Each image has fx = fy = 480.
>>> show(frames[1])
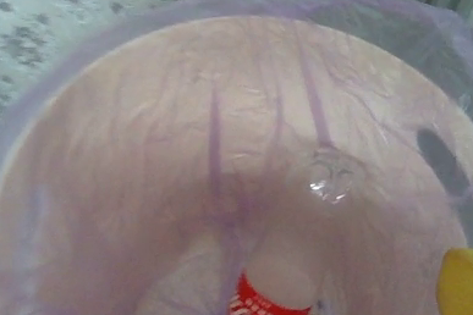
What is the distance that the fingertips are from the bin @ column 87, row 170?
10.0 inches.
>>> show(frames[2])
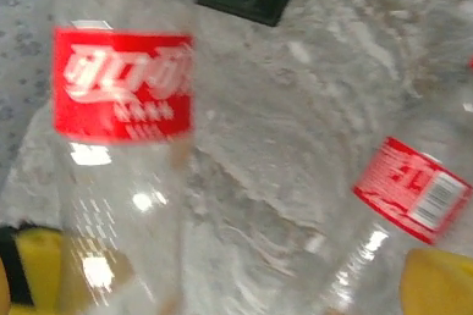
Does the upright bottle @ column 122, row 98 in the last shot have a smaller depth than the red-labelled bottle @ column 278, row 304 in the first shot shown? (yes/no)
Yes.
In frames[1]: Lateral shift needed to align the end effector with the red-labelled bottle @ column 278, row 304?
Right by 2.3 inches.
